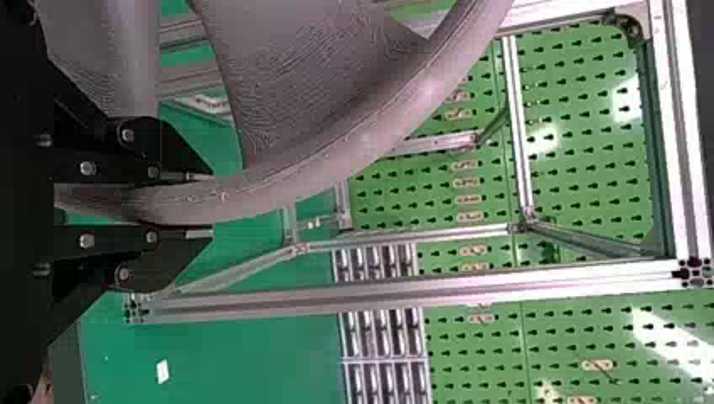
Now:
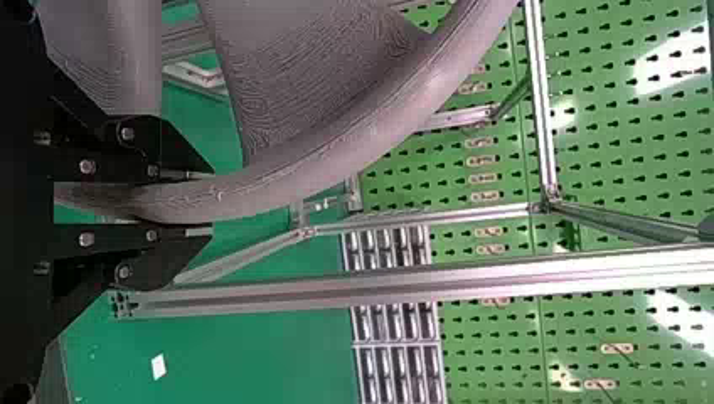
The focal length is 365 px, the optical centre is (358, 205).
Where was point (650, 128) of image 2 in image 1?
[623, 155]
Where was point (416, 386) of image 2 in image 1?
[404, 402]
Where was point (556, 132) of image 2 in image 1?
[536, 156]
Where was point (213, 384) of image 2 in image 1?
[210, 391]
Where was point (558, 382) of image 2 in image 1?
[541, 399]
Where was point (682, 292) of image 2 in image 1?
[657, 310]
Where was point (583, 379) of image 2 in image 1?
[566, 396]
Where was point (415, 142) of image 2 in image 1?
[403, 164]
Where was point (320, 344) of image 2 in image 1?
[311, 358]
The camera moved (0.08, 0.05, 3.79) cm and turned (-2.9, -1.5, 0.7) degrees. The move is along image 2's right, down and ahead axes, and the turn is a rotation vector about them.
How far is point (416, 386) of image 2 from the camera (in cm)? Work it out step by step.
Match in image 1: (404, 402)
Lens distortion: small
Corrected for the turn = (404, 402) rotated by (2.9, 1.5, -0.7) degrees = (415, 379)
Shift in y = 379 − 386 = -7 px, too small to triangulate
Depth by eye ≈ 95.7 cm
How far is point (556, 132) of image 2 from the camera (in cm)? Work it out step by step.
Match in image 1: (536, 156)
Lens distortion: small
Corrected for the turn = (536, 156) rotated by (2.9, 1.5, -0.7) degrees = (549, 134)
Shift in x = 549 − 556 = -7 px, too small to triangulate
Depth by eye ≈ 94.7 cm
